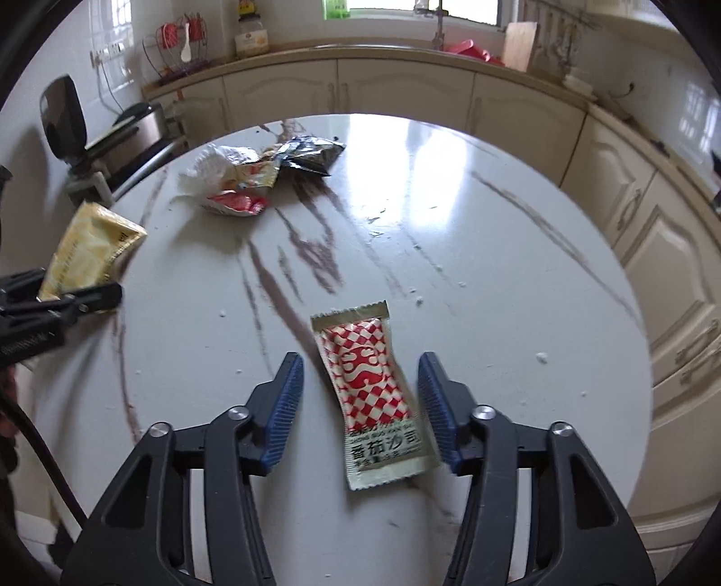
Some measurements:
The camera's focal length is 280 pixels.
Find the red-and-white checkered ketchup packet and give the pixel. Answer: (370, 383)
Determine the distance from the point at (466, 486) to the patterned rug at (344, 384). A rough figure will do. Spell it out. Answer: can't see any patterned rug
